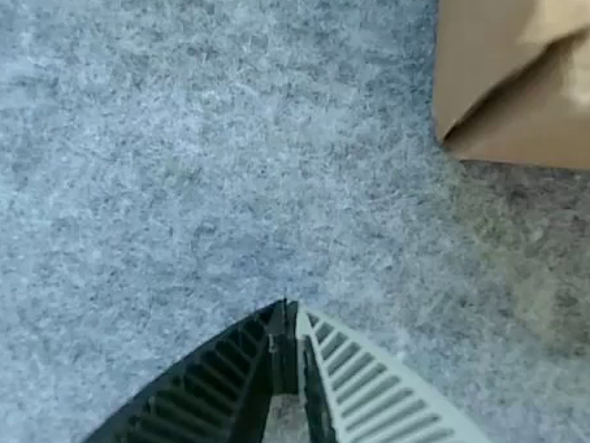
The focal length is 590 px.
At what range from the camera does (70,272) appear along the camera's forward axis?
12.7 centimetres

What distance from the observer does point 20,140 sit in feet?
0.423

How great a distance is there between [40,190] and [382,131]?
0.074 metres

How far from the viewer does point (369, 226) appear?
0.405ft

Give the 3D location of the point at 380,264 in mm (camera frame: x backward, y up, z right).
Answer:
(-123, -9, 18)

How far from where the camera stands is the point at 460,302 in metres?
0.122

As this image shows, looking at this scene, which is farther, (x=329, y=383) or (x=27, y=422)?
(x=27, y=422)

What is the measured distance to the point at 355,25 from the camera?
0.125m

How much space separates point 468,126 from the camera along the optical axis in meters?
0.103

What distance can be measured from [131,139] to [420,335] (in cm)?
7.4

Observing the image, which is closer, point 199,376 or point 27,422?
point 199,376

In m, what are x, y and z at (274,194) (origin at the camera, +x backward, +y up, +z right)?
(-0.125, 0.006, -0.004)

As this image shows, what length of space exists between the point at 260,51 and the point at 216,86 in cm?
1.2

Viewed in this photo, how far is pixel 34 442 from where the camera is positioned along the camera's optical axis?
0.417ft

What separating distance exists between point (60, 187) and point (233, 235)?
0.126ft

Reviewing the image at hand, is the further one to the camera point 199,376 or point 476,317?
point 476,317

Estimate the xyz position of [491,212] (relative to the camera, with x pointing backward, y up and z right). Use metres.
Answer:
(-0.122, 0.002, 0.041)

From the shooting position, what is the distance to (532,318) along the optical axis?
0.121 m

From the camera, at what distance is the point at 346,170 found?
0.124 meters

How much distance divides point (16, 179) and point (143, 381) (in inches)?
2.01

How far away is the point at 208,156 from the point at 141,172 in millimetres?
15
